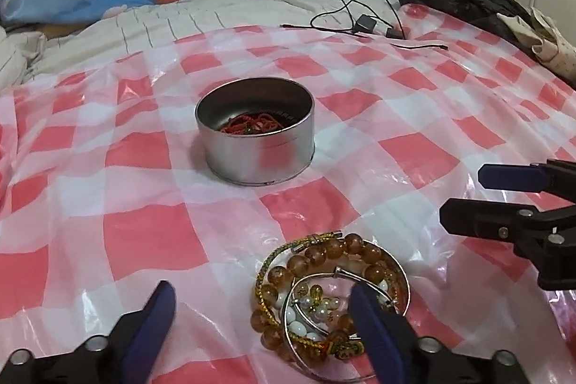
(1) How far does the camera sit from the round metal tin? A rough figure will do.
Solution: Depth: 197 mm.
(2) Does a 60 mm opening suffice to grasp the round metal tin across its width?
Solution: no
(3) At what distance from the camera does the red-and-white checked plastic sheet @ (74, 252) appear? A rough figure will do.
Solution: The red-and-white checked plastic sheet sits about 147 mm away.
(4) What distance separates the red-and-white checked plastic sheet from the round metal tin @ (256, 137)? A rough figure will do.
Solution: Roughly 141 mm.
